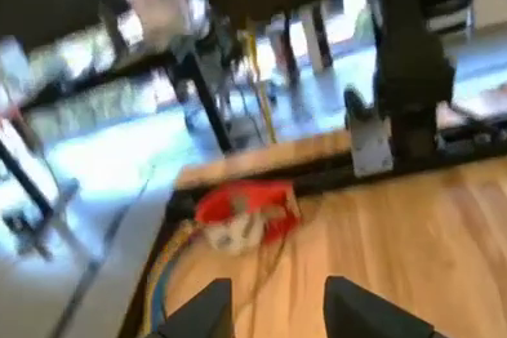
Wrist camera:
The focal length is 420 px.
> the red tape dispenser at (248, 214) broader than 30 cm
no
